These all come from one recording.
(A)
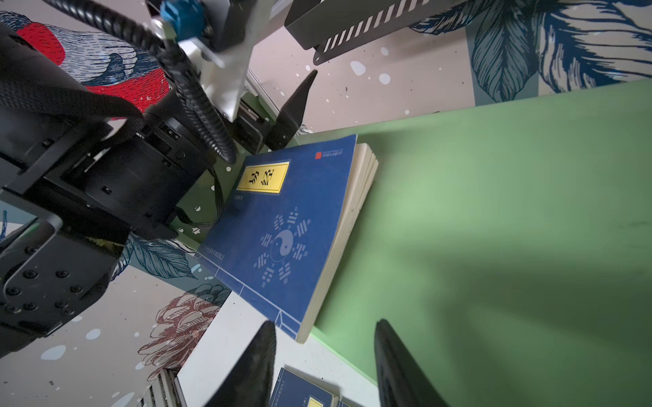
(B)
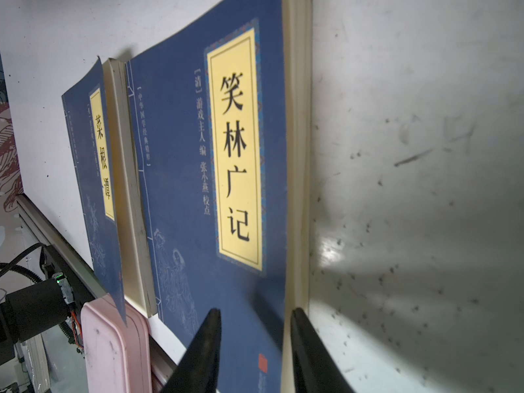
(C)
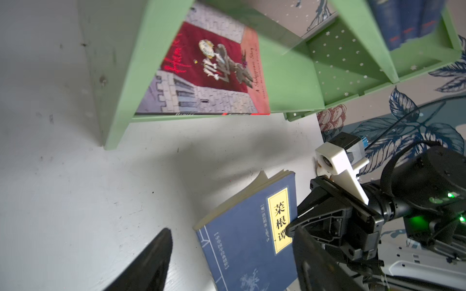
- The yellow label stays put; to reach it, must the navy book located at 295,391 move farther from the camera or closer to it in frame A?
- Closer
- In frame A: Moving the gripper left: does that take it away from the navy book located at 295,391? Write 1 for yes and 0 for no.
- 0
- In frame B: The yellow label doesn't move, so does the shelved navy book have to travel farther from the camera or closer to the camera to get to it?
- Closer
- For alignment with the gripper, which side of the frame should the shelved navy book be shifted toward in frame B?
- Right
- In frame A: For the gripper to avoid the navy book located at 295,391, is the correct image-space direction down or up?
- Up
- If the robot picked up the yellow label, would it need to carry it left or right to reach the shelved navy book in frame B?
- Left
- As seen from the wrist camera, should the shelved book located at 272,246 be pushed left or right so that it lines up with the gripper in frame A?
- Right
